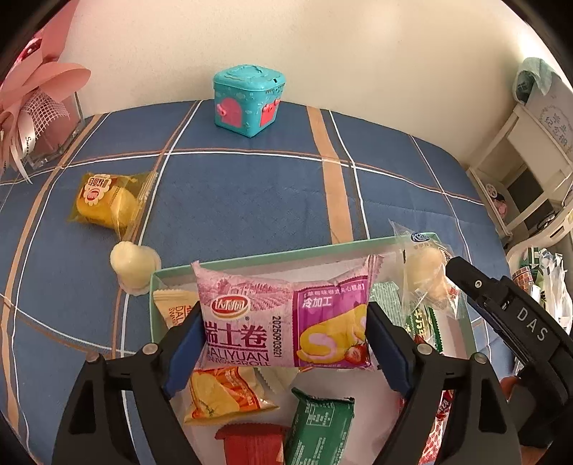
Q1. Checking: how far is the tray near (251,258) from my camera right now? Round it.
A1. About 16 centimetres.

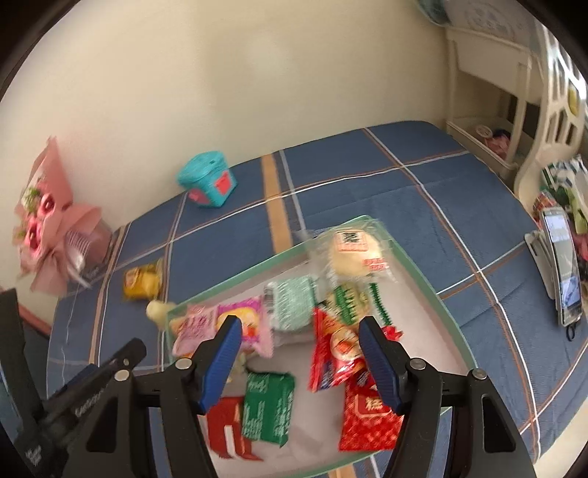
Q2. Checking: how far is the red packet near (368,416) from my camera right now? Round it.
A2. About 15 centimetres.

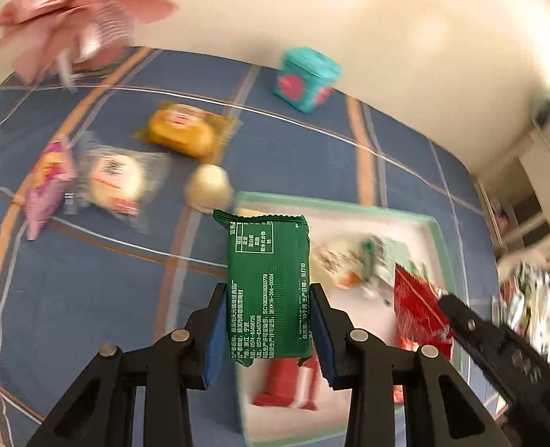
Q3. Checking: how far is the point at (209,99) from my camera right now? Round it.
A3. About 30 centimetres.

